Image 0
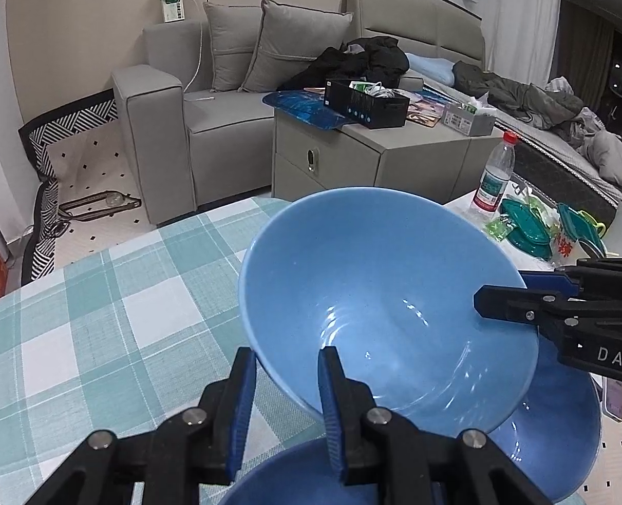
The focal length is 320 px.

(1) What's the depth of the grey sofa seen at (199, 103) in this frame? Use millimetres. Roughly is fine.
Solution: ~1137 mm
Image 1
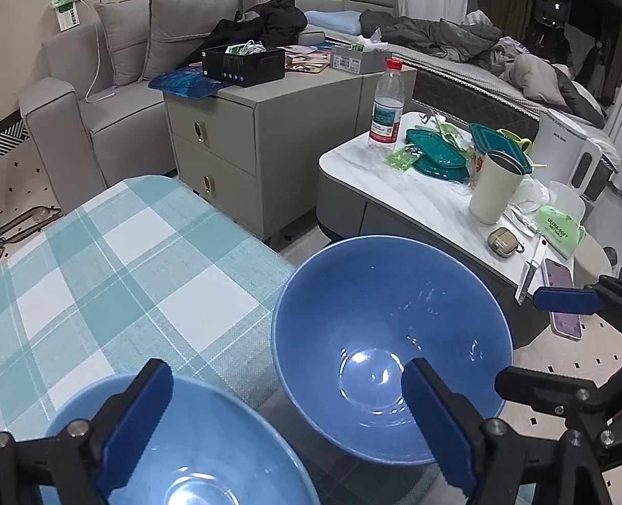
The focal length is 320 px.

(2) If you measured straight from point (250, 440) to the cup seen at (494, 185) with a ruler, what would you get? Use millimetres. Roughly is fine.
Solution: ~553 mm
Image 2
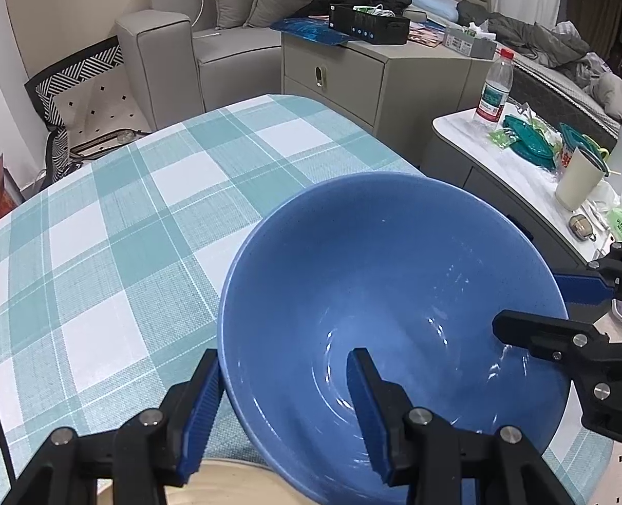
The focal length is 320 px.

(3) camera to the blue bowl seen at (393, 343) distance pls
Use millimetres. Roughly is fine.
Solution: ~193 mm
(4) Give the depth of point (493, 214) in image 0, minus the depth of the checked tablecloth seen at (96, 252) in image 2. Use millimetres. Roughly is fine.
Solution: 397 mm
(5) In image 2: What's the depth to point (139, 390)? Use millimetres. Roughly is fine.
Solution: ~197 mm
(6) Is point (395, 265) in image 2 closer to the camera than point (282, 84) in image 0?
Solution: Yep
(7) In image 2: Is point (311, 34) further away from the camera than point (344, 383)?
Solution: Yep
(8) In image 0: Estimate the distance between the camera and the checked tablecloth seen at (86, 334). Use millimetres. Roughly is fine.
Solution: ~272 mm
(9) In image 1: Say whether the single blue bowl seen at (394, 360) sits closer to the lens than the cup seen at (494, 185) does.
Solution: Yep
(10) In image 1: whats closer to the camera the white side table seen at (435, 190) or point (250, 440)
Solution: Point (250, 440)
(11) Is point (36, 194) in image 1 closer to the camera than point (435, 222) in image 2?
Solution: Nope
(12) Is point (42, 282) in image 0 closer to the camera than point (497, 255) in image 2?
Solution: Nope
